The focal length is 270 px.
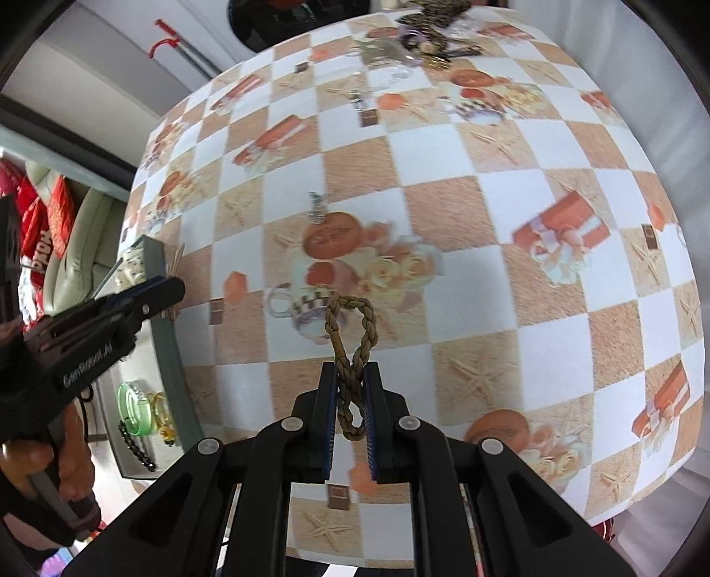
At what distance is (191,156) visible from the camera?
317mm

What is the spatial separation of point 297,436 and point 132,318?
118 mm

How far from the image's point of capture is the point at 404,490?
0.568 ft

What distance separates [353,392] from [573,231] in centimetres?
21.3

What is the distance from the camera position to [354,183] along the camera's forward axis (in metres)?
0.225

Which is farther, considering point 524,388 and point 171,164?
point 171,164

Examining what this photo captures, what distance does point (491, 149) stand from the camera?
19.1 cm

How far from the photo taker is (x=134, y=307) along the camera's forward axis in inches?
4.85

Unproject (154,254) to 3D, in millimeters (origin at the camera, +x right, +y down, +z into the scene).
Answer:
(-244, -62, 278)

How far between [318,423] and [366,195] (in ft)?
0.633

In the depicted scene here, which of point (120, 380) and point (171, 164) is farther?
point (171, 164)

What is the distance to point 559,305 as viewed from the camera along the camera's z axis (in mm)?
161

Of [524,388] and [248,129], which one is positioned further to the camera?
[248,129]

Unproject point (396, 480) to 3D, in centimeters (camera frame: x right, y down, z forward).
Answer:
(1.3, 4.9, 6.4)

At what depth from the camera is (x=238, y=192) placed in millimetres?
267

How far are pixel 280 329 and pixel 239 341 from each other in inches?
1.82

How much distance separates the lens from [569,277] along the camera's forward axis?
0.524 ft
